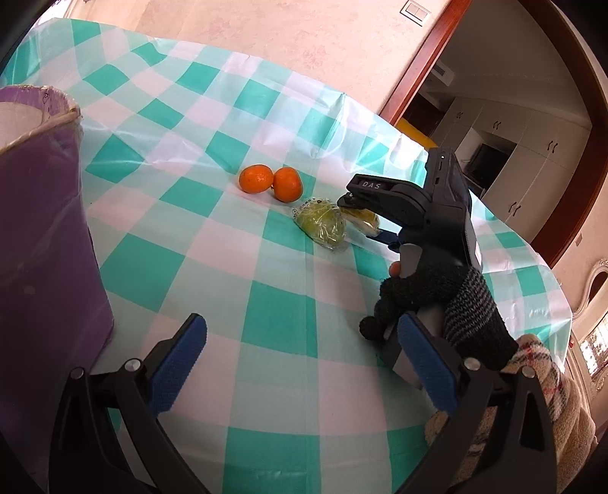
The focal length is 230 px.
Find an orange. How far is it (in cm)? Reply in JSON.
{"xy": [256, 177], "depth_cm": 26.4}
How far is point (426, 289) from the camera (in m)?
0.149
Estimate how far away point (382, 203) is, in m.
0.203
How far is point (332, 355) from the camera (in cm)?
16.3
